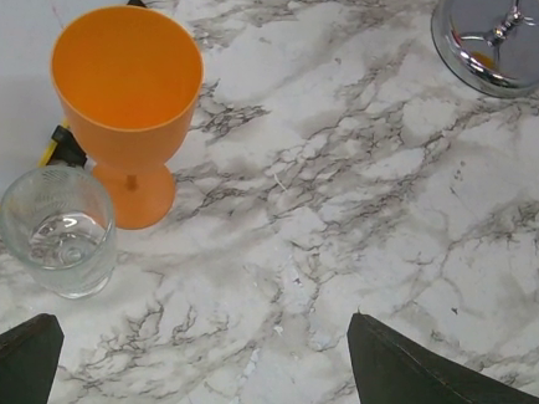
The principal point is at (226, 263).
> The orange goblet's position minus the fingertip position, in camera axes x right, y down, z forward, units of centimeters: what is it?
(-5.7, -14.7, 16.4)
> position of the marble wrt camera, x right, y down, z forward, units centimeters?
(12.0, -7.8, 46.8)
